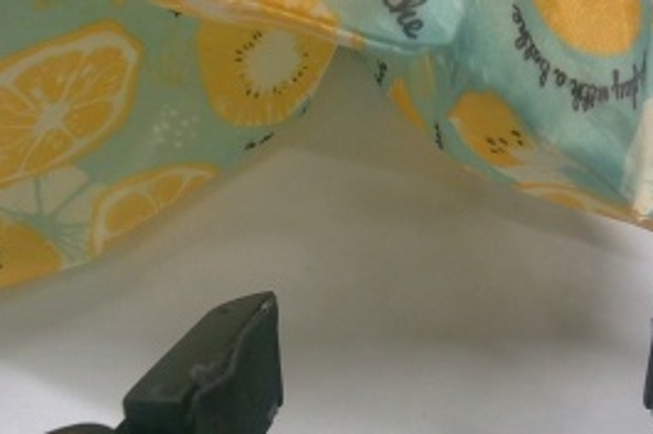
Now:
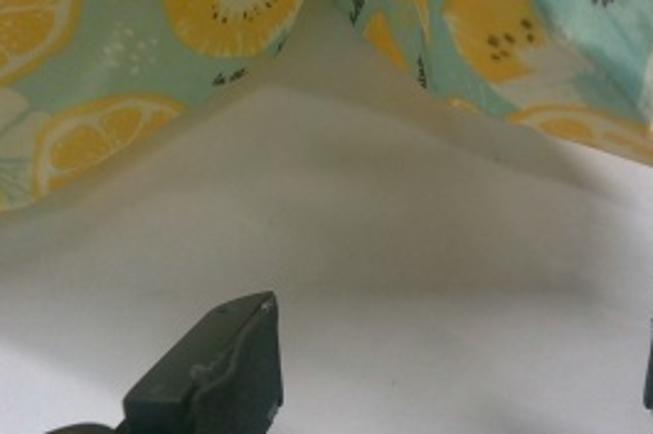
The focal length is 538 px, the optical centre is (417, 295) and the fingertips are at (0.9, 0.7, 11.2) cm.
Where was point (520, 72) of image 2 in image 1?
[516, 163]
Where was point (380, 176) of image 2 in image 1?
[401, 230]
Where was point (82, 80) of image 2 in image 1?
[133, 154]
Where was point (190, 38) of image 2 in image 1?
[227, 112]
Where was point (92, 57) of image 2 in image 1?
[143, 136]
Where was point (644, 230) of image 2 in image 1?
[650, 281]
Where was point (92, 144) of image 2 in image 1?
[140, 207]
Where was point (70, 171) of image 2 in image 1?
[120, 232]
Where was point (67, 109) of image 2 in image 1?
[120, 180]
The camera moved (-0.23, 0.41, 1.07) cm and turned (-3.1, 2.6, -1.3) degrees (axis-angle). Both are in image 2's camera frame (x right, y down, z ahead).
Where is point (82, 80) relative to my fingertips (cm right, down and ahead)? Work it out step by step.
Same point in image 1: (133, 154)
Lens distortion: small, but the point shifts too little to triangulate reliably
Depth ~ 12.8 cm
Right of the camera ~ -8.1 cm
Down from the camera ~ -5.2 cm
Offset = (right, down, depth) - fingertips = (-8.1, -5.2, 12.8) - (0.9, 0.7, 11.2) = (-9.0, -5.9, 1.6) cm
Between the fingers? no
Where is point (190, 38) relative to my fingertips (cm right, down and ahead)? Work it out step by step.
Same point in image 1: (227, 112)
Lens distortion: small
Corrected for the turn = (227, 112) rotated by (3.1, -2.6, 1.3) degrees = (200, 71)
Parallax in y = 71 - 38 = 33 px
Pixels from centre = 71 - 295 = -224 px
Depth = (focal length * move down - pixels from centre * move ahead) / parallax = (538 * 0.41 - (-224) * 1.07) / 33 = (220.58 - (-239.68)) / 33 = 460.26 / 33 = 13.9 cm
Right of the camera = (x - centre x) * depth / focal length = (190 - 417) * 13.9 / 538 = -5.9 cm
Down from the camera = (y - centre y) * depth / focal length = (38 - 295) * 13.9 / 538 = -6.6 cm
Offset = (right, down, depth) - fingertips = (-5.9, -6.6, 13.9) - (0.9, 0.7, 11.2) = (-6.8, -7.3, 2.7) cm
Between the fingers? no
